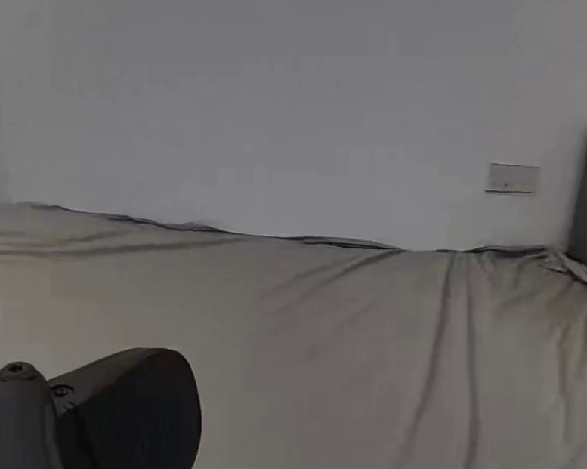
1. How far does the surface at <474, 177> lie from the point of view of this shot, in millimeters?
It's roughly 1236 mm from the lens.
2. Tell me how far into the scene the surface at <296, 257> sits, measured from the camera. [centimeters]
Roughly 124.5 cm.
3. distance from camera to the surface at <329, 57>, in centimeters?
Roughly 113.1 cm.
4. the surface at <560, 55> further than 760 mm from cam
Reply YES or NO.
YES
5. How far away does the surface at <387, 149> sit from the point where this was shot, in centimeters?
About 122.2 cm.
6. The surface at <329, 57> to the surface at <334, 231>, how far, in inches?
The distance is about 20.7 in.
